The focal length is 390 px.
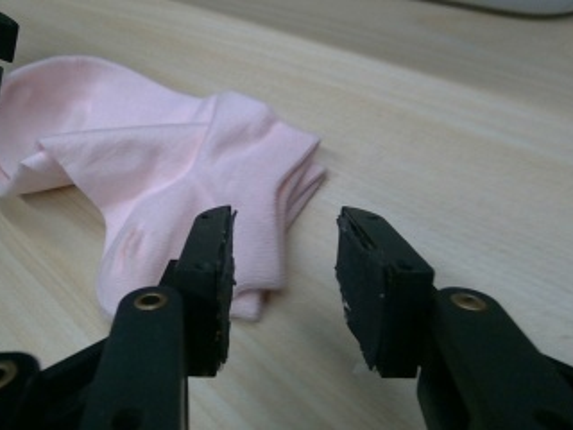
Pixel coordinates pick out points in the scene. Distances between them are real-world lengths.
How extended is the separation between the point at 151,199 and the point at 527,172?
14.1 cm

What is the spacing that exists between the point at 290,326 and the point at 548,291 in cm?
7.9

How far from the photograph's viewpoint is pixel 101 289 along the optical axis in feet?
0.456

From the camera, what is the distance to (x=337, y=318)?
0.130 m

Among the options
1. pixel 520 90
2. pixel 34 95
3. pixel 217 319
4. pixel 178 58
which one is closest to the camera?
pixel 217 319

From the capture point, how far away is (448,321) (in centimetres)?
6.5

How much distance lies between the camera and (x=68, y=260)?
159mm

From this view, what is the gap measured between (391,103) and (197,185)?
0.089m

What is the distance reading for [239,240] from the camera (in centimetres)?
13.8

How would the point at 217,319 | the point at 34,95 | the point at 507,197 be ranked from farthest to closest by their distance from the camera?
1. the point at 34,95
2. the point at 507,197
3. the point at 217,319

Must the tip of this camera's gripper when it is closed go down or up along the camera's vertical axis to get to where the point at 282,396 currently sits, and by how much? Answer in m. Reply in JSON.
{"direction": "down", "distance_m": 0.050}

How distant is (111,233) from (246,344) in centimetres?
7.4

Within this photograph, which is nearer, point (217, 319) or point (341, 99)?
point (217, 319)

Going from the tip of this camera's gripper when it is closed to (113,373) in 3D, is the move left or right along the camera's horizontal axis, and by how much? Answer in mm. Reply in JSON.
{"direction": "left", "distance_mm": 22}

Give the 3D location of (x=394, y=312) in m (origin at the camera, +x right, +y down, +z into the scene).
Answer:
(0.019, 0.018, 0.072)

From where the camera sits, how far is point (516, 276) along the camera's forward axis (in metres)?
0.128

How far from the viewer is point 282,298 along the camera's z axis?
0.137 meters

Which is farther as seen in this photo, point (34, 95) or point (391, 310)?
point (34, 95)

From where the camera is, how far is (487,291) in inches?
5.00

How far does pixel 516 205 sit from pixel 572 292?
32 mm

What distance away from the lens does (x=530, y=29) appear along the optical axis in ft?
0.573

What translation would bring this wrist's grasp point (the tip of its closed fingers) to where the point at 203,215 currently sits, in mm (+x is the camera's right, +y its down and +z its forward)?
(-19, -6, -19)

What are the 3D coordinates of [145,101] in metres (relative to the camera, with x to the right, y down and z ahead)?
(-0.069, -0.056, 0.186)

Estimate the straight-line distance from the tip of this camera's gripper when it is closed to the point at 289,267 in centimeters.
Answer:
3.2

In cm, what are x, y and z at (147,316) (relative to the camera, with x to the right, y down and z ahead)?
(-2.3, 1.7, 6.2)

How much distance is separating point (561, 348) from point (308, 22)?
0.580 ft
